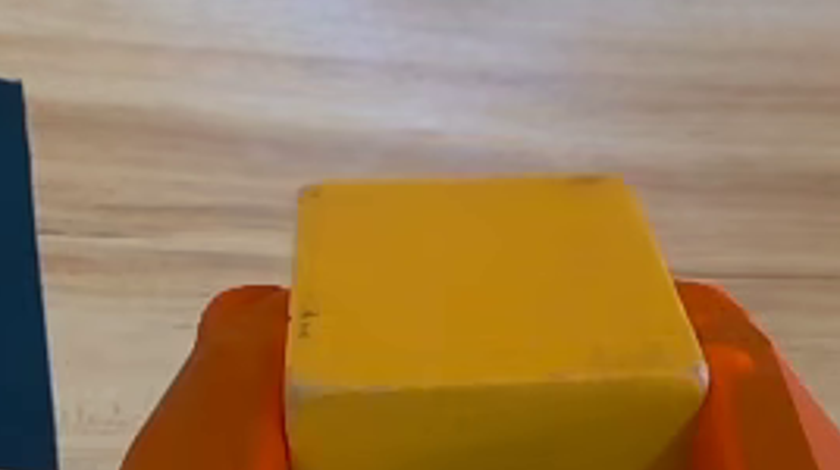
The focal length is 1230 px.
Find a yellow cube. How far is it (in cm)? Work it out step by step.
Pixel: (496, 377)
Endpoints: (286, 404), (697, 404)
Size in pixels = 697 − 286 = 411 px
Real size ≈ 3.9 cm
Distance from the camera = focal length × real size ÷ size in pixels = 1230 × 3.9 ÷ 411 = 11.7 cm
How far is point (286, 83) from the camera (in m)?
0.24
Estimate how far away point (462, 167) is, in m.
0.25
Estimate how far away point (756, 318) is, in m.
0.27
